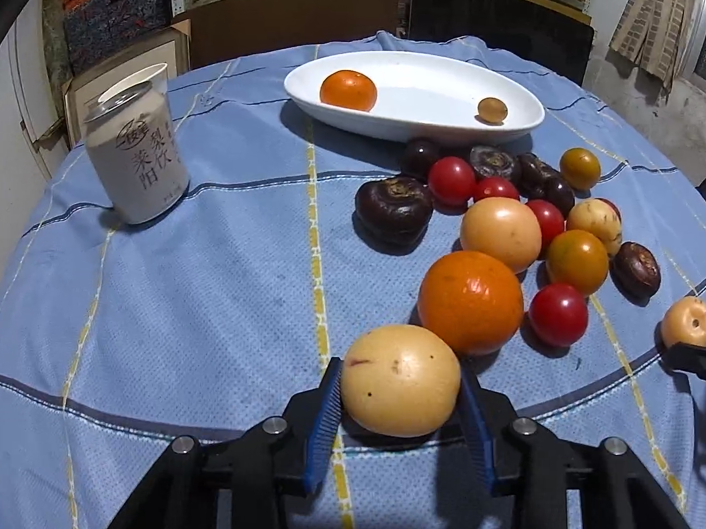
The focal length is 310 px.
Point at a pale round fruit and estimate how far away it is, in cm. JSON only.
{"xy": [401, 373], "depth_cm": 9.5}
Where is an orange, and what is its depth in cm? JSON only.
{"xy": [469, 302], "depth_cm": 11.1}
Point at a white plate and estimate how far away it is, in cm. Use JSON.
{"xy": [427, 94], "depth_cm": 29.9}
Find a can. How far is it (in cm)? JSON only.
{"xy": [140, 168], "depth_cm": 13.5}
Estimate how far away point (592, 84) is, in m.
1.20
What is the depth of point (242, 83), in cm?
32.2
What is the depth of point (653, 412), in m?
0.12
